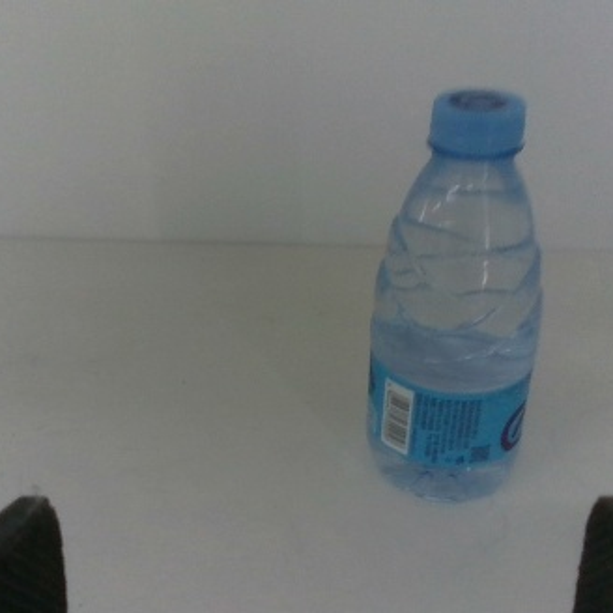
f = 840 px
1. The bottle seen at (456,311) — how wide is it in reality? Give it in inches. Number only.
2.4
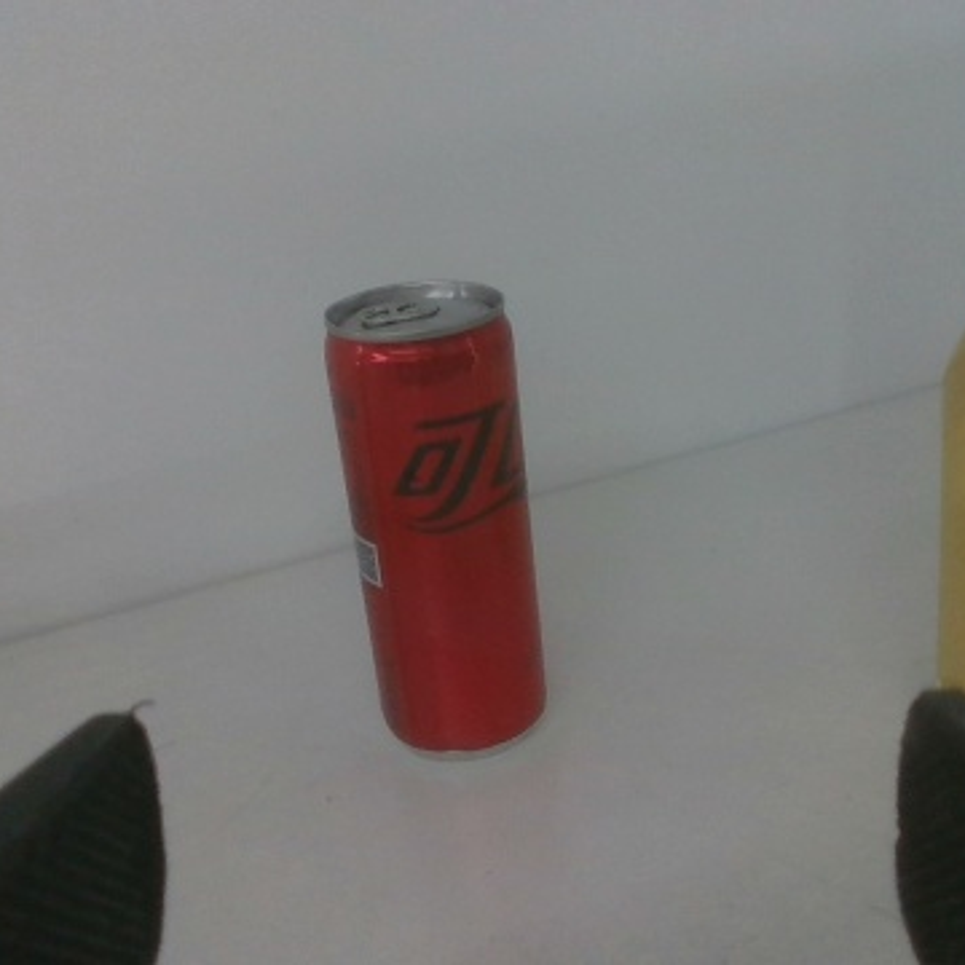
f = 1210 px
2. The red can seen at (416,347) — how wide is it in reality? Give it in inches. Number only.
2.1
